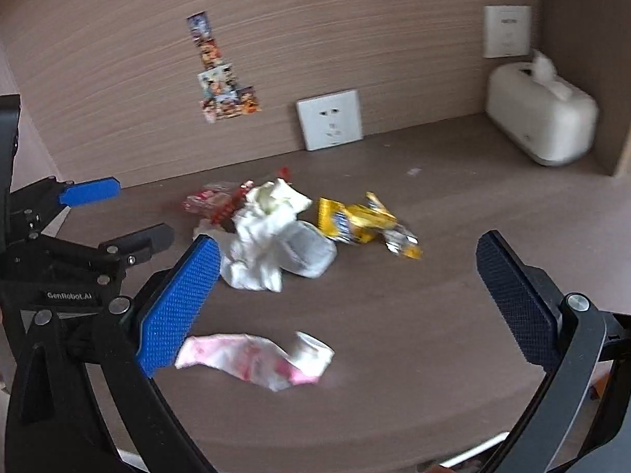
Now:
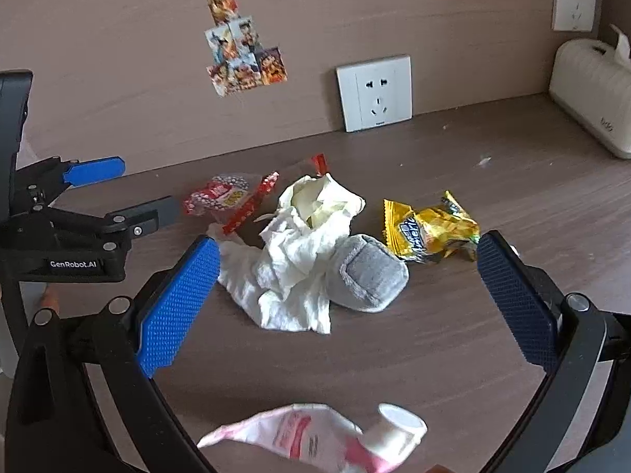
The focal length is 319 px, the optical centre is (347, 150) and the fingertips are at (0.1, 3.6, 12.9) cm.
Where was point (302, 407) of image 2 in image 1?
[253, 338]
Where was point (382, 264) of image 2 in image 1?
[311, 240]
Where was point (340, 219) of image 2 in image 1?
[286, 209]
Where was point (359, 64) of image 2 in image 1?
[314, 97]
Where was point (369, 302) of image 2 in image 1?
[301, 265]
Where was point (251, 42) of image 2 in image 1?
[232, 82]
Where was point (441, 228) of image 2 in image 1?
[364, 219]
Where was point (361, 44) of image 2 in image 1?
[318, 81]
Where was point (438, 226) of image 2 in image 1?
[361, 217]
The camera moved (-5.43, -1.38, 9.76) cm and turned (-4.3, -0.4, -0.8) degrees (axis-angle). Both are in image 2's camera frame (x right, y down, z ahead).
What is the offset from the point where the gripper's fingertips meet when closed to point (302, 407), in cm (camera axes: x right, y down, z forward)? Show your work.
Same point in image 1: (253, 338)
Lens distortion: too large to triangulate
Depth by eye ≈ 14.8 cm
Right of the camera ≈ -2.8 cm
Down from the camera ≈ 15.9 cm
Offset = (right, down, depth) − fingertips = (-2.8, 15.9, 14.8) − (0.1, 3.6, 12.9) = (-2.9, 12.3, 1.9) cm
Is that point where the fingertips would close? no
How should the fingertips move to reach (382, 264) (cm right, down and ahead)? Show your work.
Same point in image 1: (311, 240)
Lens distortion: small
Corrected for the turn = (311, 240) rotated by (4.3, 0.4, 0.8) degrees = (313, 214)
Shift in x = 313 − 382 = -69 px
Pixels from centre = 313 − 347 = -34 px
Depth = (focal length × move right − pixels from centre × move ahead) / shift = (319 × (-5.43) − (-34) × 9.76) / (-69) = (-1732.17 − (-331.84)) / (-69) = -1400.33 / (-69) = 20.3 cm
Right of the camera ≈ 2.3 cm
Down from the camera ≈ 7.7 cm
Offset = (right, down, depth) − fingertips = (2.3, 7.7, 20.3) − (0.1, 3.6, 12.9) = (2.2, 4.1, 7.4) cm
Is that point where the fingertips would close? no
